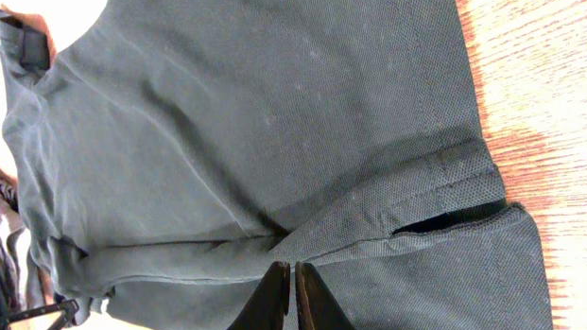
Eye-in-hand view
The spot at [35, 47]: more than 500 mm from the lens or not? Yes or no?
=> No.
The spot at [83, 189]: more than 710 mm from the lens or not? Yes or no?
=> No.
The spot at [483, 55]: more than 50 mm from the lens or not? Yes or no?
=> Yes.
The spot at [568, 92]: more than 200 mm from the lens or not? Yes or no?
=> No.
The spot at [184, 271]: more than 100 mm from the lens or not? Yes or no?
=> Yes.
The spot at [408, 92]: more than 300 mm from the lens or not? Yes or no?
=> No.
In this picture, how far from the camera is the spot at [411, 116]? Tell me briefly.
=> Approximately 132 mm.
